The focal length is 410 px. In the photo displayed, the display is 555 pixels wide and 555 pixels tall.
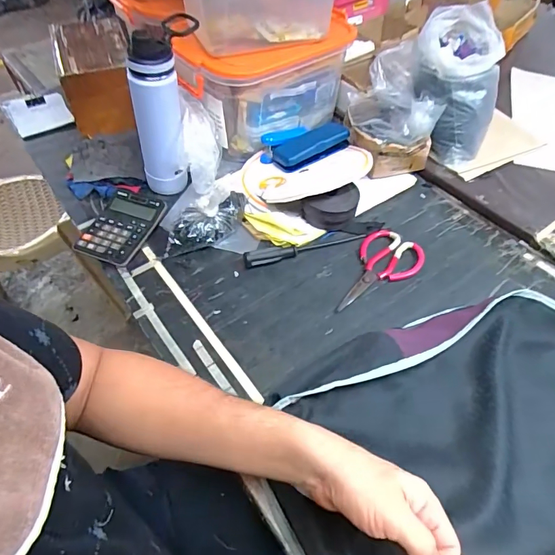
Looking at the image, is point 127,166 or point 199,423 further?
point 127,166

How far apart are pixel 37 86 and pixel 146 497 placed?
128.6 centimetres

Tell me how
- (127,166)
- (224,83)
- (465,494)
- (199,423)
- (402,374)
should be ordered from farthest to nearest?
(127,166) → (224,83) → (402,374) → (465,494) → (199,423)

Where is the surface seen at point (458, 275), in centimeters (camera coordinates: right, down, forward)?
(29.3, -0.4, 66.7)

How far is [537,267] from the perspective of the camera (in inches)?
27.05

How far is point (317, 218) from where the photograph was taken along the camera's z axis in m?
0.701

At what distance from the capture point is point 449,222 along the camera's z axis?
75.4cm

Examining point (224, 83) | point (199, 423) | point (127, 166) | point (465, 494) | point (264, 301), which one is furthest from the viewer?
point (127, 166)

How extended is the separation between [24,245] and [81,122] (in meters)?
0.489

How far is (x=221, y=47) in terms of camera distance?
0.743 m

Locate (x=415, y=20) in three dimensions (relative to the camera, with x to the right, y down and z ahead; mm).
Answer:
(369, -686, 1104)

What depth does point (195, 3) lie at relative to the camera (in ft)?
2.387

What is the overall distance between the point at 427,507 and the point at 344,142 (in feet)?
2.129

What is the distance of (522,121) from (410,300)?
0.546 metres

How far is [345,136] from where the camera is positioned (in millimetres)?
797

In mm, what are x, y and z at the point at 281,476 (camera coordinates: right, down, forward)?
(4, 176, 366)

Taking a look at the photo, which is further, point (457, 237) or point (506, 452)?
point (457, 237)

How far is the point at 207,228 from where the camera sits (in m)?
0.684

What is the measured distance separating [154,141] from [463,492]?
0.671 metres

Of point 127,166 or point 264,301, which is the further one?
point 127,166

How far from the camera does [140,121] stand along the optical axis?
2.253 ft

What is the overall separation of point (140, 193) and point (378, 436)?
57.6cm

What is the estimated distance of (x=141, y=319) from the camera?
0.611 m
